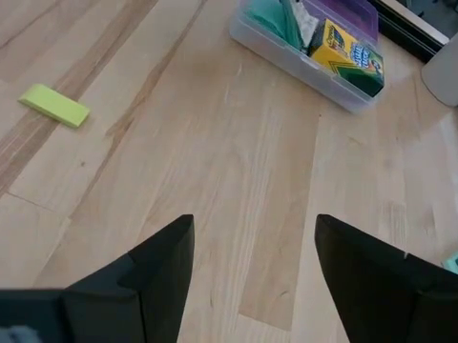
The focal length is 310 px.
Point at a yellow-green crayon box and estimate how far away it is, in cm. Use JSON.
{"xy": [336, 50], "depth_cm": 37.2}
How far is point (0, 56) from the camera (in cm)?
24.8
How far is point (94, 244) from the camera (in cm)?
21.7
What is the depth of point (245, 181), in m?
0.294
